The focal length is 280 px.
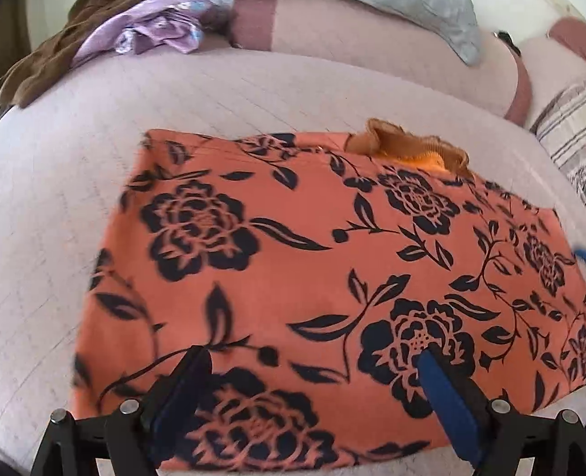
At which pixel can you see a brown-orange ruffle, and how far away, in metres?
(409,146), 0.279 metres

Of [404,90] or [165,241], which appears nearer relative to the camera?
[165,241]

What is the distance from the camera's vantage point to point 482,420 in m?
0.054

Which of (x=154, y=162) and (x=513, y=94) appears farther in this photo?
(x=513, y=94)

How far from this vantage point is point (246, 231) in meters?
0.173

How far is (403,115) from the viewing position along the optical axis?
0.375m

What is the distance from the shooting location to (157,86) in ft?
1.072

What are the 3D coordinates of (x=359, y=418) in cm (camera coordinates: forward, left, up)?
(11.7, -3.3, -9.1)

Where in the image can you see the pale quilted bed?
(42, 214)

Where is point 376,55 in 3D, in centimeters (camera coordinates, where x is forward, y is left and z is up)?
(49.0, -16.8, 40.1)

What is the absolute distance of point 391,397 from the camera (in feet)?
0.410

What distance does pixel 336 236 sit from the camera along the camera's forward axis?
185 millimetres

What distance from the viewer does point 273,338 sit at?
137mm

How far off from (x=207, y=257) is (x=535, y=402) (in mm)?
258

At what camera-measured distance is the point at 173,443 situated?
6.4 centimetres

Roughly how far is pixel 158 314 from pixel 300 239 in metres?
0.097

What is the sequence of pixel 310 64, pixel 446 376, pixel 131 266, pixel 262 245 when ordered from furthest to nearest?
pixel 310 64
pixel 262 245
pixel 131 266
pixel 446 376

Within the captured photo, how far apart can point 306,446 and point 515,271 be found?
0.772 ft

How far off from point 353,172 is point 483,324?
160 millimetres
